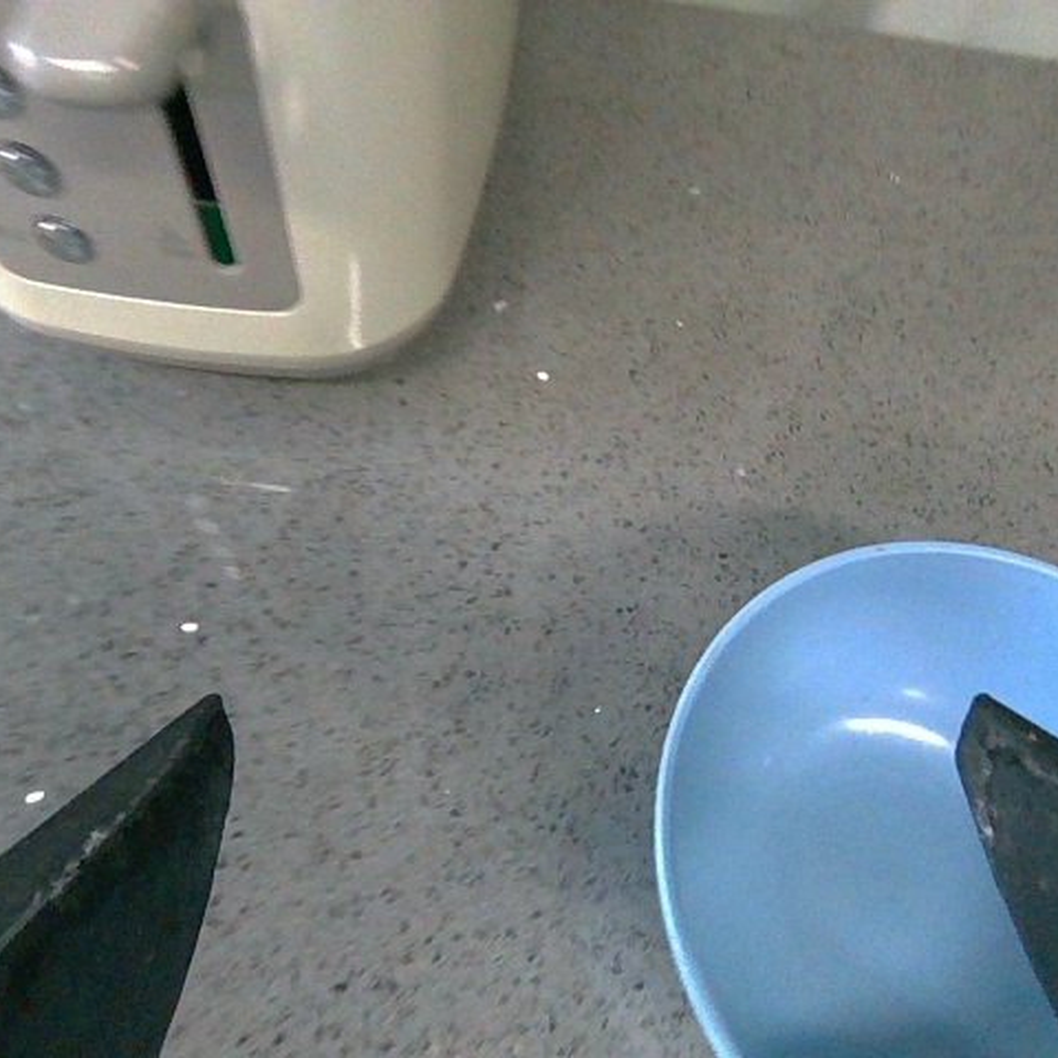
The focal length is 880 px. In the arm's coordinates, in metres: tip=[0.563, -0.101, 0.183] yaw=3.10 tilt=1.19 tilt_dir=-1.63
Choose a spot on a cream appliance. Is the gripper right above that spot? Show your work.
Cream appliance: at (234, 186)
Spot straight below the gripper: (501, 973)
Error right in the picture ≈ -0.070 m
Error up in the picture ≈ 0.138 m
Picture right, in the arm's axes = (cos(yaw), sin(yaw)) = (cos(3.10), sin(3.10)) = (-0.999, 0.042)
Picture up, in the arm's axes = (-sin(yaw), cos(yaw)) = (-0.042, -0.999)
Move = error right · picture right + error up · picture up = -0.070 · (-0.999, 0.042) + 0.138 · (-0.042, -0.999) = (0.064, -0.141) m
Goal = tip + move = (0.563, -0.101) + (0.064, -0.141) = (0.627, -0.242) m
Length of the move = √(0.064² + (-0.141)²) = 0.155 m
Lined up (within 0.02 m)? 0.155 ≥ 0.02, so no
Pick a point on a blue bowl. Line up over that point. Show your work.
Blue bowl: at (838, 924)
Spot straight below the gripper: (501, 973)
Error right in the picture ≈ 0.078 m
Error up in the picture ≈ 0.010 m
Picture right, in the arm's axes = (cos(yaw), sin(yaw)) = (cos(3.10), sin(3.10)) = (-0.999, 0.042)
Picture up, in the arm's axes = (-sin(yaw), cos(yaw)) = (-0.042, -0.999)
Move = error right · picture right + error up · picture up = 0.078 · (-0.999, 0.042) + 0.010 · (-0.042, -0.999) = (-0.078, -0.007) m
Goal = tip + move = (0.563, -0.101) + (-0.078, -0.007) = (0.485, -0.108) m
Length of the move = √((-0.078)² + (-0.007)²) = 0.078 m
Lined up to begin with (within 0.02 m)? 0.078 ≥ 0.02, so no
